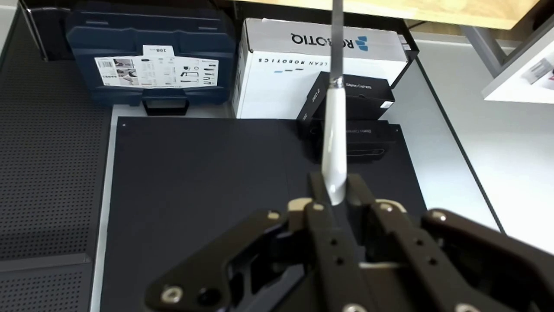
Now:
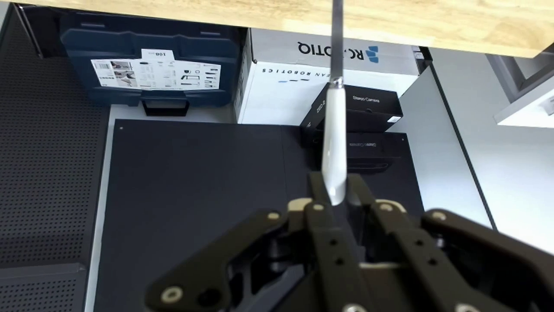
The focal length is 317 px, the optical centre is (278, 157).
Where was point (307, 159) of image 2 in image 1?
[305, 151]
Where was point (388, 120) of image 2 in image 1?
[381, 106]
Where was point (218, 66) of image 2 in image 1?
[216, 62]
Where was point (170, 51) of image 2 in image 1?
[170, 47]
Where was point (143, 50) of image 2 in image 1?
[144, 46]
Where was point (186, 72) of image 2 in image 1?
[185, 68]
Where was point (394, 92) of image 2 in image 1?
[385, 80]
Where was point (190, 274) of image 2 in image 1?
on the gripper
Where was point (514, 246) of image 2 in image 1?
on the gripper
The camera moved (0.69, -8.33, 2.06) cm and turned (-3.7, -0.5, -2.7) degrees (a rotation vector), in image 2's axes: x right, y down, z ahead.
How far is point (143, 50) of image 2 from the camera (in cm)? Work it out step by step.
Same point in image 1: (144, 46)
Lens distortion: small
Corrected for the turn = (144, 46) rotated by (3.7, 0.5, 2.7) degrees = (150, 17)
Shift in y = 17 - 50 = -33 px
Pixels from centre = 17 - 157 = -140 px
Depth = (focal length · move down - pixels from centre · move ahead) / shift = (317 · (-8.33) - (-140) · 2.06) / (-33) = (-2640.61 - (-288.4)) / (-33) = -2352.21 / (-33) = 71.3 cm
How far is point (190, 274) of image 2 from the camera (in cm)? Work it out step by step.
Same point in image 1: it moves with the camera, so can't triangulate
Depth by eye ≈ 9.0 cm
